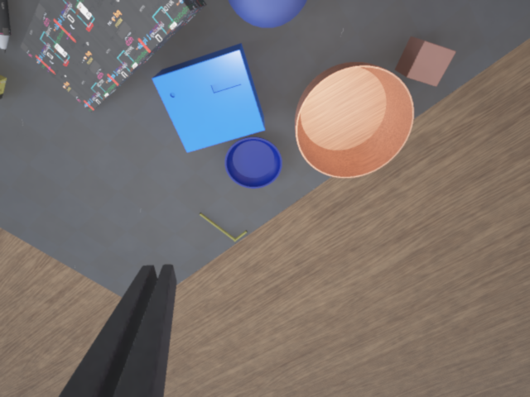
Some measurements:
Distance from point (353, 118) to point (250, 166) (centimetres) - 13 centimeters
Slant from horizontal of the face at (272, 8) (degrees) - 36°
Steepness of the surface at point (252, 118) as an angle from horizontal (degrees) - 0°
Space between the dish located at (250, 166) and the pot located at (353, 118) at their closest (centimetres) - 3 centimeters
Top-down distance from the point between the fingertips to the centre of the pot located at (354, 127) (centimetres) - 13 centimeters
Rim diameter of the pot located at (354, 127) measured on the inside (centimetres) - 11 centimeters
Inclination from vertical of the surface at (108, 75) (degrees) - 62°
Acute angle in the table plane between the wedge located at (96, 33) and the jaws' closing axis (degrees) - 35°
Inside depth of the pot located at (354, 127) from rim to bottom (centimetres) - 5 centimeters
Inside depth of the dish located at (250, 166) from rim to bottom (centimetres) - 1 centimeter
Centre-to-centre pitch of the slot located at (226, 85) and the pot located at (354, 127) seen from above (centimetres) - 13 centimeters
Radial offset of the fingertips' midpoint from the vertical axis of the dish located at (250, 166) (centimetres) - 10 centimeters
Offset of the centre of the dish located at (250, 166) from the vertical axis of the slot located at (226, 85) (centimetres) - 10 centimeters
